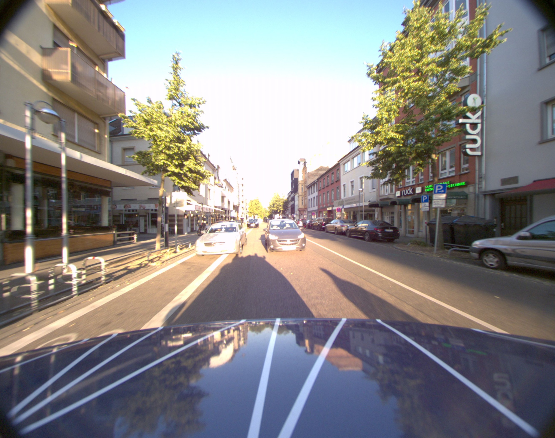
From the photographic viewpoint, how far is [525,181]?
27.9ft

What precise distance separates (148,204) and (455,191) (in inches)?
1017

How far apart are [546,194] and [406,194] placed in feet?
28.3

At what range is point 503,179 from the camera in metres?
9.26

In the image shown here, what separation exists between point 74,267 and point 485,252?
13.4m

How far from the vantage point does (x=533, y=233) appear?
495cm

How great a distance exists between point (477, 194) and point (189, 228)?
24839 mm

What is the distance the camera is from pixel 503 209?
950cm

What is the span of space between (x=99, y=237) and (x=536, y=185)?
780 inches

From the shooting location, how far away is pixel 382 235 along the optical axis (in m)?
12.0

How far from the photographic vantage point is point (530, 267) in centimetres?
495

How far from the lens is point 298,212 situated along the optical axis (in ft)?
209

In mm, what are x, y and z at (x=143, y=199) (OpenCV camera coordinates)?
(-14150, -2242, 20427)

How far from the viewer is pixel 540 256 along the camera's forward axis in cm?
474

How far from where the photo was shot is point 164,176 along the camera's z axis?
9.33m

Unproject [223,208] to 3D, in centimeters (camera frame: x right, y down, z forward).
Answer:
(-1183, -268, 4180)

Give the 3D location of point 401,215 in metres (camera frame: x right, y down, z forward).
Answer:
(10.65, -0.51, 16.86)

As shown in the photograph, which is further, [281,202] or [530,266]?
[281,202]

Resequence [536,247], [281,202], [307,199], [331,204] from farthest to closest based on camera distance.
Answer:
1. [281,202]
2. [307,199]
3. [331,204]
4. [536,247]

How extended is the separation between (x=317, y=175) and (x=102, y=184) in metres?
44.9

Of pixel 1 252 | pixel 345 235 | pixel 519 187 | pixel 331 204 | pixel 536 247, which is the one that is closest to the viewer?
pixel 536 247

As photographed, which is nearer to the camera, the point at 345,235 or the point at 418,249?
the point at 418,249

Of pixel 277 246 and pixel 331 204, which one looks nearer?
pixel 277 246
